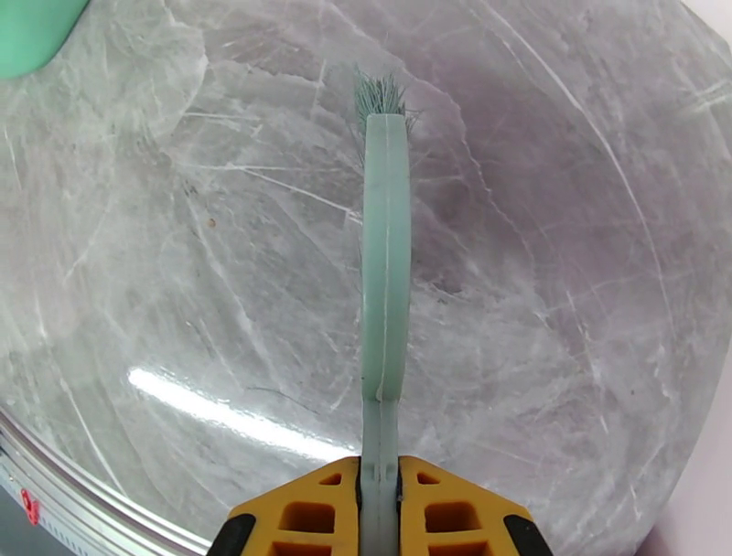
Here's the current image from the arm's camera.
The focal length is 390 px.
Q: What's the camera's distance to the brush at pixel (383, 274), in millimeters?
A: about 74 mm
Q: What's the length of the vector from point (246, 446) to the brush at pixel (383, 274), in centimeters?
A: about 22.8 cm
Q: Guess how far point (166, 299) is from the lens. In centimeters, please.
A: about 24.1 cm
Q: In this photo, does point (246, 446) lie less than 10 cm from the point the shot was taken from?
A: no
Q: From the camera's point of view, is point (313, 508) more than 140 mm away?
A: no
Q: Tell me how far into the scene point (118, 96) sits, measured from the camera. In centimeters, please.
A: about 23.7 cm
